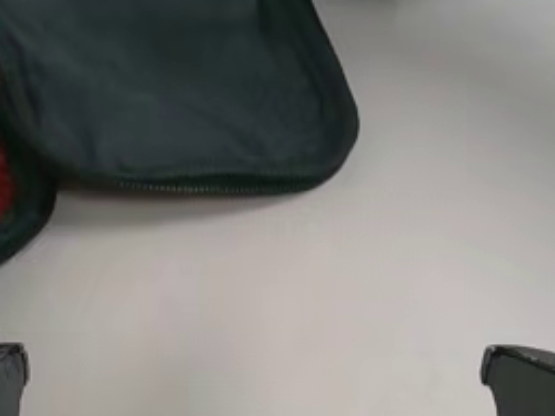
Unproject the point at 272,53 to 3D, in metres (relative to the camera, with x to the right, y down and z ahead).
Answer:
(-0.002, -0.050, 0.286)

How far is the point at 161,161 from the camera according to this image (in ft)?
0.802

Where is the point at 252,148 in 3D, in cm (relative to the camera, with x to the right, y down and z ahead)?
(-0.8, -1.7, 26.1)

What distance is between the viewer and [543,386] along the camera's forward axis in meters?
0.093

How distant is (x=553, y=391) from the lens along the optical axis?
90 mm

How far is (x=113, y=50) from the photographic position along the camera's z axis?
0.879 ft

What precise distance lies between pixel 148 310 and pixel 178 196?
0.040 metres

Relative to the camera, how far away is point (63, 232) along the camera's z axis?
0.225m

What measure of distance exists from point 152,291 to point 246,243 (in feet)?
0.107

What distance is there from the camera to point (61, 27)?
26.7 cm

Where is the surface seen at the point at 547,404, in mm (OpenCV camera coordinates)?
(28, 21, 92)

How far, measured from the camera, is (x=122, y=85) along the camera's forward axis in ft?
0.853

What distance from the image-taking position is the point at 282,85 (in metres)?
0.280

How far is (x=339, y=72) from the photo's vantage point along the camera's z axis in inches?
11.32

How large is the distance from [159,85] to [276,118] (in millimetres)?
37
